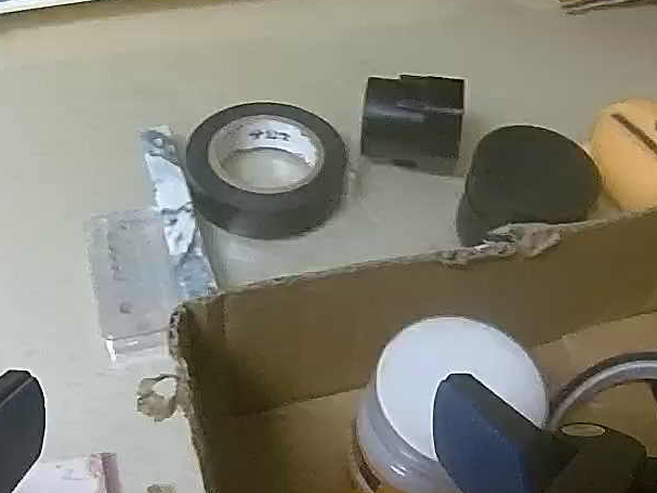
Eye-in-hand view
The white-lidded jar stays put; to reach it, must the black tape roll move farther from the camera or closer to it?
closer
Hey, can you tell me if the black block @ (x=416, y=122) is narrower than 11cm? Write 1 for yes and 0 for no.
1
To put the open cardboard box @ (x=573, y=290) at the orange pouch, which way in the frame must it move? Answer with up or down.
up
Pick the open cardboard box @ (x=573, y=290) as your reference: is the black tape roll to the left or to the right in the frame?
left
